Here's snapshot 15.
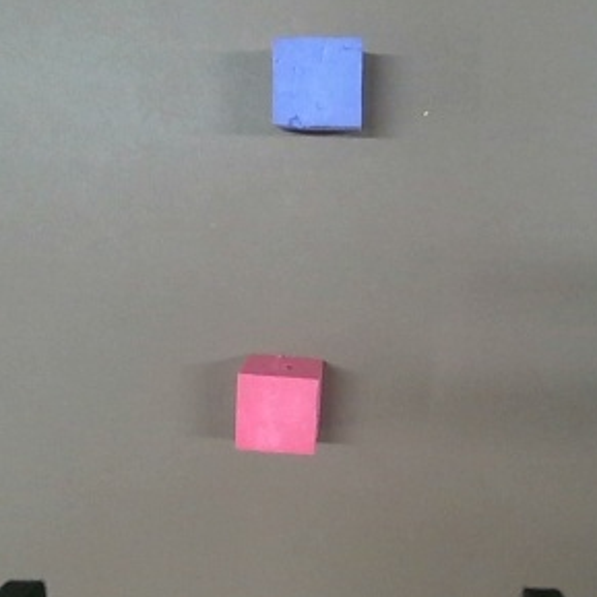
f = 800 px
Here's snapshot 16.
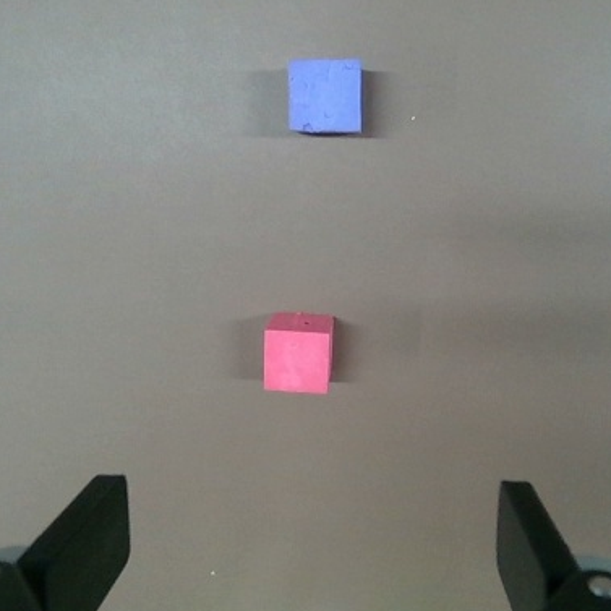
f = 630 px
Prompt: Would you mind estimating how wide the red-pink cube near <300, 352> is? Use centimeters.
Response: 6.4

